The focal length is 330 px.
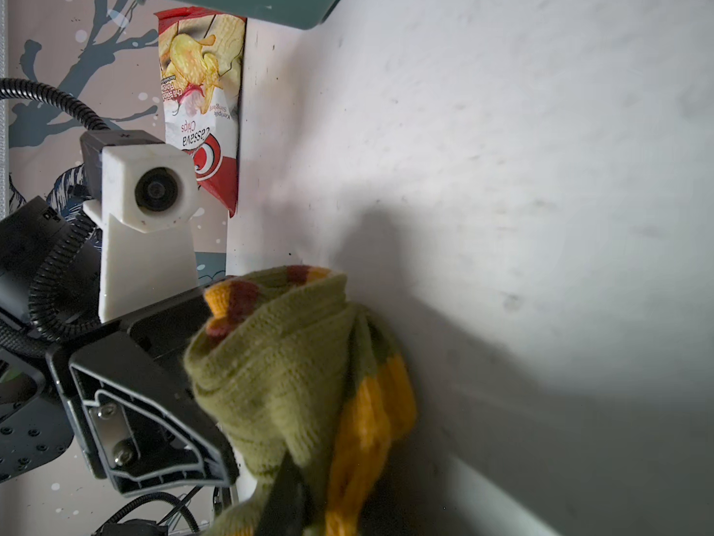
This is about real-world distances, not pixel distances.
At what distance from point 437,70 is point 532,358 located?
64mm

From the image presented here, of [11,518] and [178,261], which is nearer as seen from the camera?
[178,261]

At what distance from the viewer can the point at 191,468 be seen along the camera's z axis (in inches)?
4.63

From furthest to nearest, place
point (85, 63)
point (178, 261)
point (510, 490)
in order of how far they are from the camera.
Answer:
point (85, 63) → point (178, 261) → point (510, 490)

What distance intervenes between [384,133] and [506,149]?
4.6cm

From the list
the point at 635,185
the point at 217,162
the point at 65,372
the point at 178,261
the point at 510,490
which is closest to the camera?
the point at 635,185

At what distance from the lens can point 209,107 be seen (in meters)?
0.418

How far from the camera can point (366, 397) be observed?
0.254 feet

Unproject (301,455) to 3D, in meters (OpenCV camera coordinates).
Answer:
(-0.013, 0.039, 0.073)

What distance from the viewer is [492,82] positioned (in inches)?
2.62

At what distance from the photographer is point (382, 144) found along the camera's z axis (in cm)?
10.2

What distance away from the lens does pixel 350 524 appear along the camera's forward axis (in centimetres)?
7.0

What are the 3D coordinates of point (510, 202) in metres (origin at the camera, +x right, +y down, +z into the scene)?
(0.028, -0.012, 0.063)

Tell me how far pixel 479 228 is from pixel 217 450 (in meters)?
0.099

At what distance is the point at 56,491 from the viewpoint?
57.4 centimetres

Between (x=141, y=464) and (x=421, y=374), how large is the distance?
0.125m

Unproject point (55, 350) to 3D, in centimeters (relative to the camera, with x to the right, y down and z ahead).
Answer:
(-13.0, 3.3, 13.0)

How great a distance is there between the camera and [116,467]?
0.131 meters

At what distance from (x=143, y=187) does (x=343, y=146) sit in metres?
0.086

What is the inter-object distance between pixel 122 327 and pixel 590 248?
0.571ft

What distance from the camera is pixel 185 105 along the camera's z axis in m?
0.458

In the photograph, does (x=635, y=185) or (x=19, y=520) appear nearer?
(x=635, y=185)

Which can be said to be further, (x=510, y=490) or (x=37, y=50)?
(x=37, y=50)
